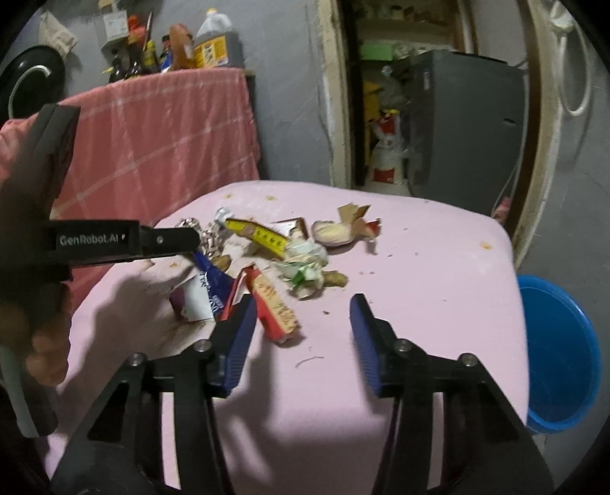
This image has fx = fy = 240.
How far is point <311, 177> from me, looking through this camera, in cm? ~72.3 cm.
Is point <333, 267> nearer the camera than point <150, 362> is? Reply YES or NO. NO.
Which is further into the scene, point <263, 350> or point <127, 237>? Point <263, 350>.
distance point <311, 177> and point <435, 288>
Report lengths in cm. ~61.9 cm.
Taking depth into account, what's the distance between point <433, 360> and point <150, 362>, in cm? ~10.6 cm.
